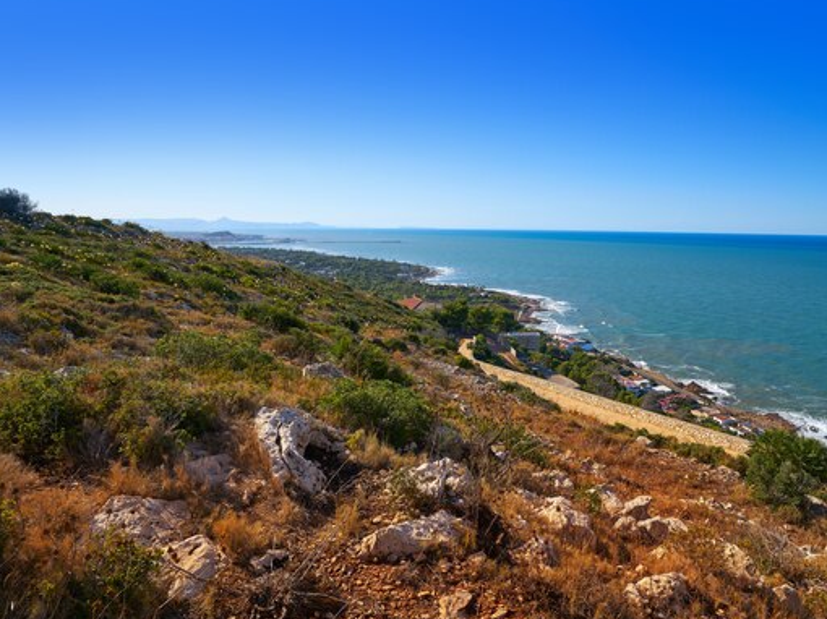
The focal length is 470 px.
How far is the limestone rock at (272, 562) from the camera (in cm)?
446.9
